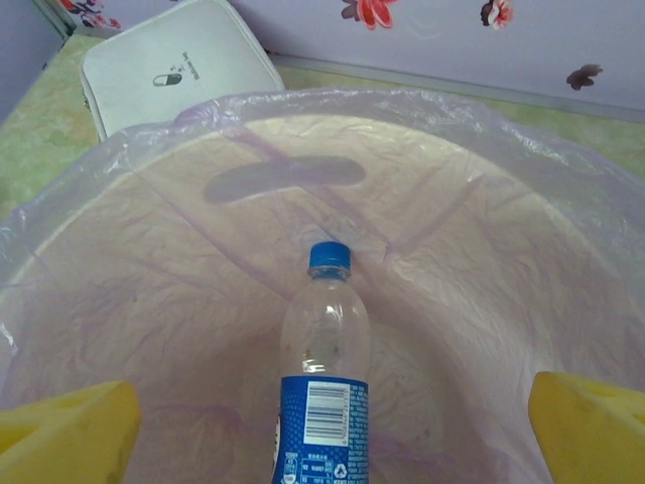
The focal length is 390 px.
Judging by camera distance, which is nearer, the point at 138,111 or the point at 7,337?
the point at 7,337

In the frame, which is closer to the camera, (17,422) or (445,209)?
(17,422)

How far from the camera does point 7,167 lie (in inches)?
23.47

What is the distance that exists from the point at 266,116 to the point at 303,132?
0.73 inches

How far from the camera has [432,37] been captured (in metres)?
0.523

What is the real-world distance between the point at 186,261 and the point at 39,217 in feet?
0.286

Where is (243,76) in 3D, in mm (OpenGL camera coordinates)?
(-101, 206, -483)

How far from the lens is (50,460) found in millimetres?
67

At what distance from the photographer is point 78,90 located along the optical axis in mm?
646

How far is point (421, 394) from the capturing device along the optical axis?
396 millimetres

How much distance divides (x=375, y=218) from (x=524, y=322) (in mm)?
100

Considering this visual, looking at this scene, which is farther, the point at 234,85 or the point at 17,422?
the point at 234,85

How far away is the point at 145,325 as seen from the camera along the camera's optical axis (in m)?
0.242

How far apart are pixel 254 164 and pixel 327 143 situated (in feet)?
0.131

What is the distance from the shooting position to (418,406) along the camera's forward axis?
0.392m

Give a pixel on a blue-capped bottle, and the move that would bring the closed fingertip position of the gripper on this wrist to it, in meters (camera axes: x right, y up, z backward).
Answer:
(325, 383), offset (-0.002, -0.046, -0.136)

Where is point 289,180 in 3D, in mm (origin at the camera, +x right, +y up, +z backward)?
(-20, 34, -218)

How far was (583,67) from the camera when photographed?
0.488m

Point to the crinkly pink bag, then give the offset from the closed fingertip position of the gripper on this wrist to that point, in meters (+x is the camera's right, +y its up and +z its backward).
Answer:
[484, 262], offset (0.082, 0.026, -0.113)
